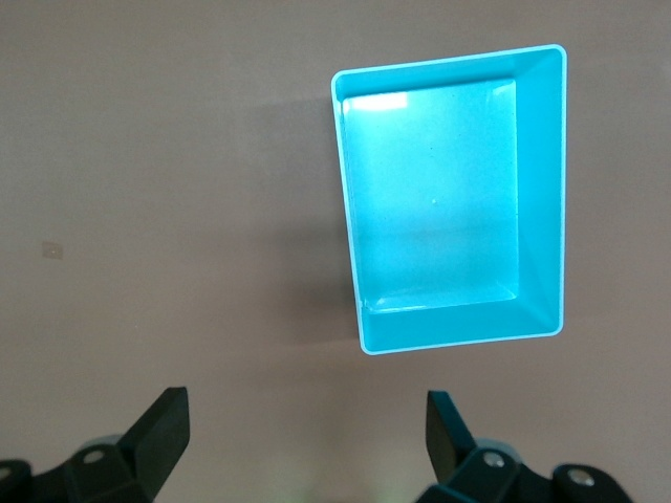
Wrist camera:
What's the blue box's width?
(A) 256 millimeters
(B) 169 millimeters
(A) 256 millimeters
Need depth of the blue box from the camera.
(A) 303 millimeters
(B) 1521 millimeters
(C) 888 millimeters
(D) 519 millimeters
(D) 519 millimeters
